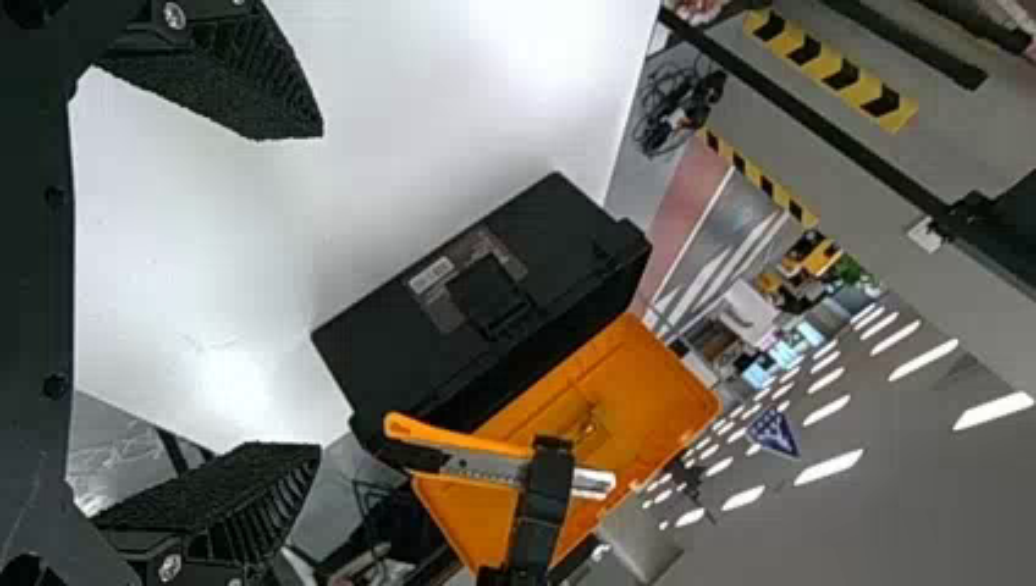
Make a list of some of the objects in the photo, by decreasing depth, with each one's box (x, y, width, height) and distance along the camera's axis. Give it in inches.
black cable bundle: [315, 479, 142, 107]; 146.8 in
black cable bundle: [633, 54, 93, 105]; 94.8 in
black toolbox: [313, 173, 337, 293]; 20.4 in
black cable bundle: [98, 0, 227, 142]; 6.5 in

